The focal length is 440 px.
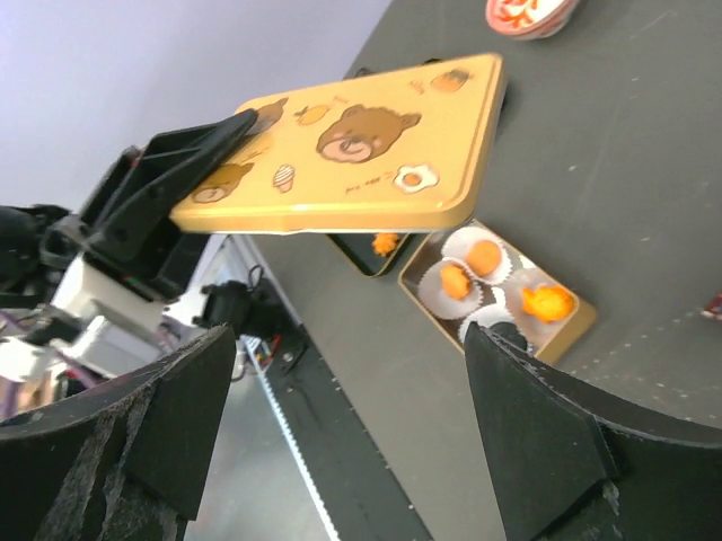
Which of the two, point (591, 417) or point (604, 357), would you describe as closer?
point (591, 417)

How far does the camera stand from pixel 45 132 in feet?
2.327

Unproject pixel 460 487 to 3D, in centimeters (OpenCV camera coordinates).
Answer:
(10.6, 22.7, 46.7)

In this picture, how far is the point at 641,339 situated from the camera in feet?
1.282

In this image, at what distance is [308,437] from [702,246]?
1.708ft

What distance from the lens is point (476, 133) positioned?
197mm

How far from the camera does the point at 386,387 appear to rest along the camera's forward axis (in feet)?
1.874

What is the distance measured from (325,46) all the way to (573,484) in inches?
35.26

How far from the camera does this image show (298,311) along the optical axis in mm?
738

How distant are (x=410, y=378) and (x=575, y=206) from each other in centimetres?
27.4

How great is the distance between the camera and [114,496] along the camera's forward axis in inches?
2.91

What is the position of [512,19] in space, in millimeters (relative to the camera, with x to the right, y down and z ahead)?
(193, -324, 557)

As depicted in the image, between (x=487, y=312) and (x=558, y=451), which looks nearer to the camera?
(x=558, y=451)

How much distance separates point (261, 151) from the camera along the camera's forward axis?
0.261m

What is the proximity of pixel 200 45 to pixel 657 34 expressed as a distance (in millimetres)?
659

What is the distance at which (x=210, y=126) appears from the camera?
287 mm

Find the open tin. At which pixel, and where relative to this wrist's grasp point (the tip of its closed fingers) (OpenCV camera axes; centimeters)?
(570,329), offset (19.6, 3.1, 25.4)

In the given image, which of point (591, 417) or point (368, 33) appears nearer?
point (591, 417)
